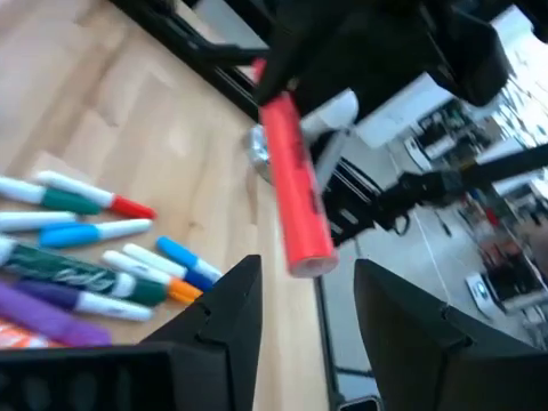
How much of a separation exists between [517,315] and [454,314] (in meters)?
5.09

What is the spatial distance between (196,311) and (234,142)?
0.44 m

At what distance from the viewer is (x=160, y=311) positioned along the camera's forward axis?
0.28m

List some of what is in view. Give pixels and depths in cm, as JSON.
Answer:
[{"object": "red marker", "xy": [293, 182], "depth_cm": 14.5}]

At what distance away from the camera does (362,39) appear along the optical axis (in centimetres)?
16.9

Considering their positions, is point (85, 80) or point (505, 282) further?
point (505, 282)

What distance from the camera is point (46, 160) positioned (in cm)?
27.3

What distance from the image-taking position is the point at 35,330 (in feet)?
0.65

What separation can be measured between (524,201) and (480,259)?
3.394 feet

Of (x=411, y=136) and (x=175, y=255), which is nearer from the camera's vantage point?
(x=175, y=255)

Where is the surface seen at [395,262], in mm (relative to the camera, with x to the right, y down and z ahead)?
(1048, 487, 3161)

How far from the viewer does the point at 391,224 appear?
763 mm

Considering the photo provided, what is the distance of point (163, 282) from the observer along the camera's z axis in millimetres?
279

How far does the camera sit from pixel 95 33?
399mm

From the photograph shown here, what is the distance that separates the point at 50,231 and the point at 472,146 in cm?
543.0

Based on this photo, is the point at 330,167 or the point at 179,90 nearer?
the point at 179,90

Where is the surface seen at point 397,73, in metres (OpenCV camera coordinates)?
(0.061, -0.065, 0.181)

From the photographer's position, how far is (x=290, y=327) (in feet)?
1.24
